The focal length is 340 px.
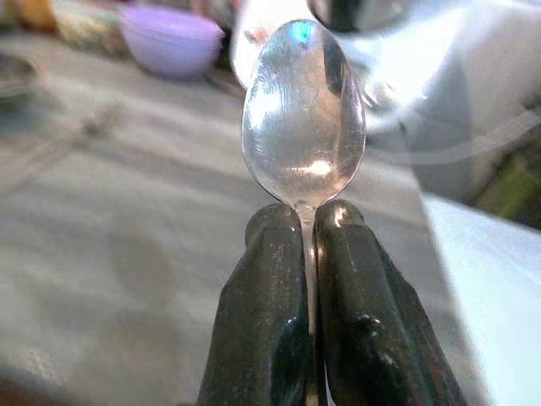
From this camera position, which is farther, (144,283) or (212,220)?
(212,220)

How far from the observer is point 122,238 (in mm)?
225

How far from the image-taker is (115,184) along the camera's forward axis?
0.269 m

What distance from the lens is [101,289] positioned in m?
0.190

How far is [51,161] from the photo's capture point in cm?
27.1

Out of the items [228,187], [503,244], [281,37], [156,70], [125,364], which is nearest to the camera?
[281,37]

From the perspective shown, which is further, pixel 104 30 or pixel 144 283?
pixel 104 30

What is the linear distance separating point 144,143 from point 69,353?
0.219 m

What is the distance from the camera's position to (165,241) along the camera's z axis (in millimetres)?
232

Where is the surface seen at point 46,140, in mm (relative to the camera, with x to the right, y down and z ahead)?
(-194, -50, 294)

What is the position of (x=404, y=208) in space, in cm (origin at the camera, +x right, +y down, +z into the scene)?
(13.8, 1.0, 35.4)

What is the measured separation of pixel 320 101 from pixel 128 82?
1.411 feet

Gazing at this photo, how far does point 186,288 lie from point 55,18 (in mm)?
535

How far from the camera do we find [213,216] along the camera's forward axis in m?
0.267

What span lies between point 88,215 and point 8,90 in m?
0.189

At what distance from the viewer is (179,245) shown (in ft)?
0.763

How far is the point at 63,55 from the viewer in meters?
0.492

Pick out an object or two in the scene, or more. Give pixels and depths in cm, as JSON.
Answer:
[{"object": "metal spoon", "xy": [303, 114], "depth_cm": 11.9}]
